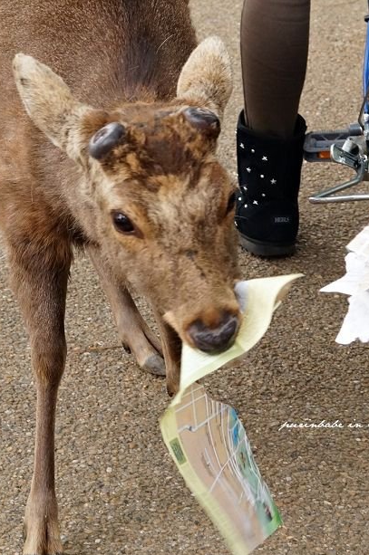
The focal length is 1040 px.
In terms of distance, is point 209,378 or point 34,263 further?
point 209,378

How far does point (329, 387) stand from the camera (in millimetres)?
3919

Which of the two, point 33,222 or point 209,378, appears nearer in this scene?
point 33,222

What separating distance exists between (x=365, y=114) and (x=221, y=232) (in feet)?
5.38

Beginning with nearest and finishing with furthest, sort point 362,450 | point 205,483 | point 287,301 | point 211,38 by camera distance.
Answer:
point 205,483
point 211,38
point 362,450
point 287,301

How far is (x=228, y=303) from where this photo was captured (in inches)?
90.4

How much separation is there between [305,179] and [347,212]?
390 mm

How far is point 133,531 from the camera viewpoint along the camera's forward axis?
11.4ft

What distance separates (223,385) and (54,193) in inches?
48.9

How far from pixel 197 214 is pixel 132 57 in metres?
0.85

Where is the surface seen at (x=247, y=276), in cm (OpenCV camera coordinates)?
(27, 0, 442)

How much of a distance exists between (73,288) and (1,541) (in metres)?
1.43

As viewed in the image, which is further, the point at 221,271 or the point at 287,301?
the point at 287,301

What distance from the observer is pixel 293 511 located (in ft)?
11.4

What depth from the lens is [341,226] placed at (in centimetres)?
471

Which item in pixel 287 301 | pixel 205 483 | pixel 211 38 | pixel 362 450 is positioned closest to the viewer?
pixel 205 483

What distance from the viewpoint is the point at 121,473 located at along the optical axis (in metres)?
3.71

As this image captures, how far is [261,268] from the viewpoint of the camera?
4.45m

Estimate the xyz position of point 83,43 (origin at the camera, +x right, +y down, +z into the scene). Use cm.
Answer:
(-30, -71, 311)

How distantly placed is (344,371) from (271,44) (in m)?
1.26

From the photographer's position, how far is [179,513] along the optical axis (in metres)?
3.53

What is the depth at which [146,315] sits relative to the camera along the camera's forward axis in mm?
4404

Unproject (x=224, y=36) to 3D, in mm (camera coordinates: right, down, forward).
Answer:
(250, -1510, 6471)
